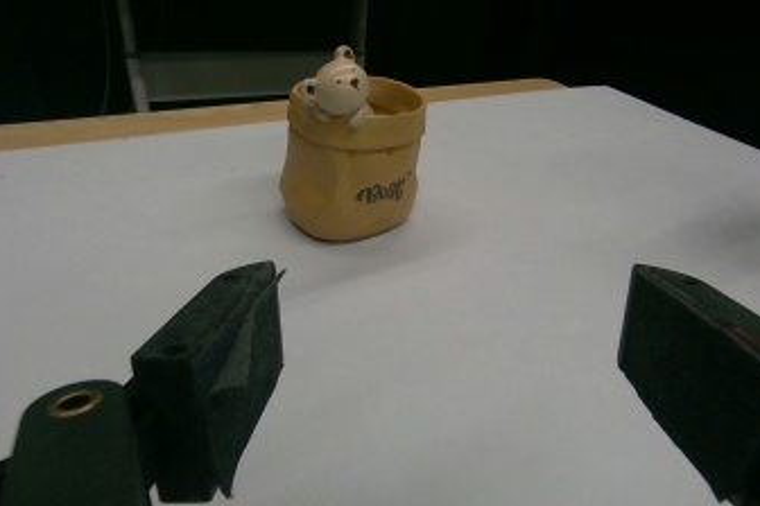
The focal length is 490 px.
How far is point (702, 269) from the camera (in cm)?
32.7
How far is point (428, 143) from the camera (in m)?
0.436
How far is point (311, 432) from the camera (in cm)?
19.2
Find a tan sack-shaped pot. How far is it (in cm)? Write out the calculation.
Location: (347, 181)
Edge pixels: (288, 152), (414, 165)
Apparent span = sqrt((414 - 288)^2 + (165 - 152)^2) = 127 px
Real span: about 7.3 cm
Distance from the camera = focal length * real span / apparent span = 490 * 7.3 / 127 = 28.2 cm
